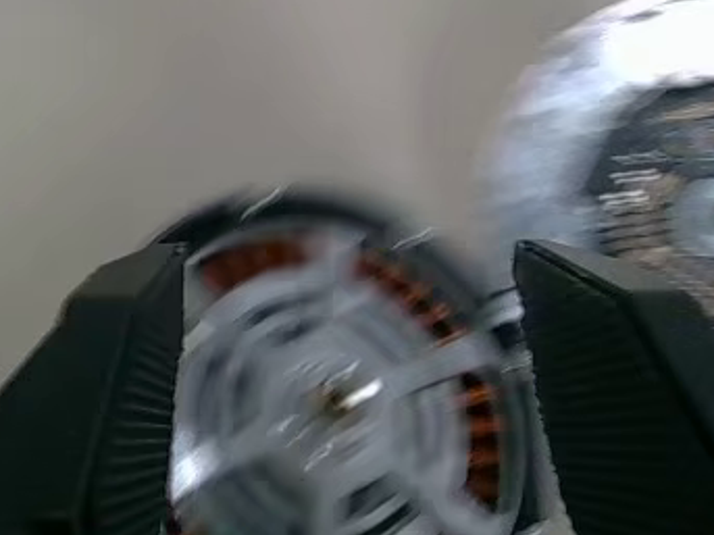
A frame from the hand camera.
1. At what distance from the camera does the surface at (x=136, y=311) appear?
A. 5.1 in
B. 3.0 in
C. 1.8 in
B. 3.0 in
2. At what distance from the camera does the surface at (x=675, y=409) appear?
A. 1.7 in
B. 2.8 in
B. 2.8 in
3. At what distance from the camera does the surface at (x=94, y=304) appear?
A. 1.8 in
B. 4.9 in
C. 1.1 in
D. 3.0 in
D. 3.0 in
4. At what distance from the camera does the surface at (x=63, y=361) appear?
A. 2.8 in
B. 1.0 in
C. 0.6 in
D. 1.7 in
A. 2.8 in
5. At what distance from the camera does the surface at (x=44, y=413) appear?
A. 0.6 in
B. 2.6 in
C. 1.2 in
B. 2.6 in
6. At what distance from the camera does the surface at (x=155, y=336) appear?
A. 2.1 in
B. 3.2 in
B. 3.2 in
